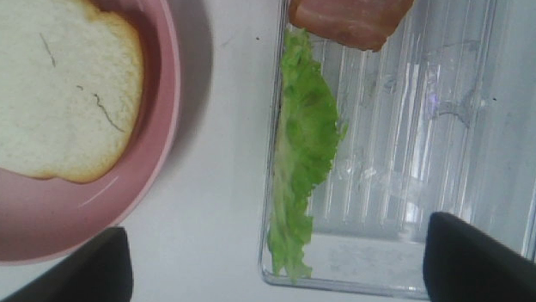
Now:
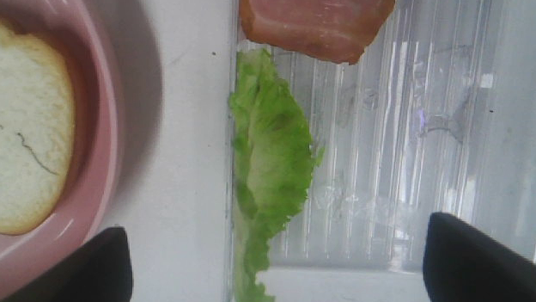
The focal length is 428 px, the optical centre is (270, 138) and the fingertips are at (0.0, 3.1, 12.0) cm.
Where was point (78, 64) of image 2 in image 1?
[146, 40]
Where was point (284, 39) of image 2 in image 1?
[319, 27]
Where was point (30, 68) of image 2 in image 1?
[110, 40]
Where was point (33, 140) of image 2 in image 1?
[107, 101]
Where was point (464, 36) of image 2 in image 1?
[472, 32]
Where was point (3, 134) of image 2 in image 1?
[82, 94]
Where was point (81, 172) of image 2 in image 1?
[140, 135]
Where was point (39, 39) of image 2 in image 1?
[119, 16]
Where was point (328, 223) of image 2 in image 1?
[348, 192]
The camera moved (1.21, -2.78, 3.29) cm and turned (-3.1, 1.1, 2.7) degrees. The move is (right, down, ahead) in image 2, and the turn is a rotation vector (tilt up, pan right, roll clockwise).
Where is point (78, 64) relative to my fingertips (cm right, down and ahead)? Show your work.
Same point in image 1: (146, 40)
Lens distortion: small
Corrected for the turn = (146, 40) rotated by (3.1, -1.1, -2.7) degrees = (130, 21)
Parallax in x = 130 - 78 = 52 px
Pixels from centre = 130 - 270 = -140 px
Depth = (focal length × move right - pixels from centre × move ahead) / parallax = (428 × 1.21 - (-140) × 3.29) / 52 = (517.88 - (-460.6)) / 52 = 978.48 / 52 = 18.8 cm
Right of the camera = (x - centre x) × depth / focal length = (78 - 270) × 18.8 / 428 = -8.4 cm
Down from the camera = (y - centre y) × depth / focal length = (64 - 138) × 18.8 / 428 = -3.3 cm
From the fingertips = (right, down, depth) - fingertips = (-8.4, -3.3, 18.8) - (0.0, 3.1, 12.0) = (-8.4, -6.4, 6.8) cm
Is that point where the fingertips would close? no
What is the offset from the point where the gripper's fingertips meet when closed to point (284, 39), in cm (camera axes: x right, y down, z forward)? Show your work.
Same point in image 1: (319, 27)
Lens distortion: small
Corrected for the turn = (319, 27) rotated by (3.1, -1.1, -2.7) degrees = (306, 0)
Parallax in y = 0 - 39 = -39 px
Pixels from centre = 0 - 138 = -138 px
Depth = (focal length × move down - pixels from centre × move ahead) / parallax = (428 × (-2.78) - (-138) × 3.29) / (-39) = (-1189.84 - (-454.02)) / (-39) = -735.82 / (-39) = 18.9 cm
Right of the camera = (x - centre x) × depth / focal length = (284 - 270) × 18.9 / 428 = 0.6 cm
Down from the camera = (y - centre y) × depth / focal length = (39 - 138) × 18.9 / 428 = -4.4 cm
From the fingertips = (right, down, depth) - fingertips = (0.6, -4.4, 18.9) - (0.0, 3.1, 12.0) = (0.6, -7.5, 6.9) cm
Is that point where the fingertips would close? no
